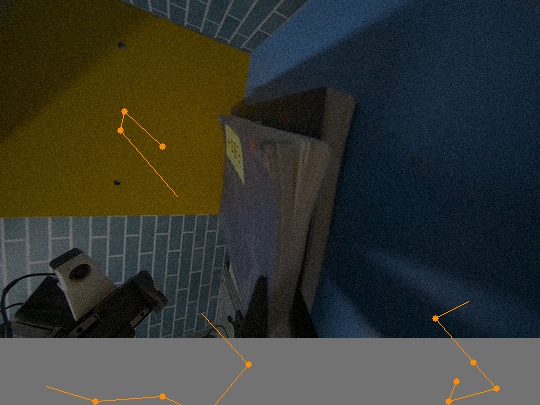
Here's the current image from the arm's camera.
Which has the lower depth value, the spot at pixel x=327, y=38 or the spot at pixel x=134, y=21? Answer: spot at pixel x=327, y=38
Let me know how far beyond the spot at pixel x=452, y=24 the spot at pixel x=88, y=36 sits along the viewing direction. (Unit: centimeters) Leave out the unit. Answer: 11.1
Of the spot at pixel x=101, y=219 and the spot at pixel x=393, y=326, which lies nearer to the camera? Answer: spot at pixel x=393, y=326
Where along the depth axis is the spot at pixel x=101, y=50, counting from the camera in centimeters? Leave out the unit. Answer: 18.0
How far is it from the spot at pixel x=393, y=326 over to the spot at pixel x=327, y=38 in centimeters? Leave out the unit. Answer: 14.3
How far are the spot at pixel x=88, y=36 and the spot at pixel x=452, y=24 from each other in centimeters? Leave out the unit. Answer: 26.5
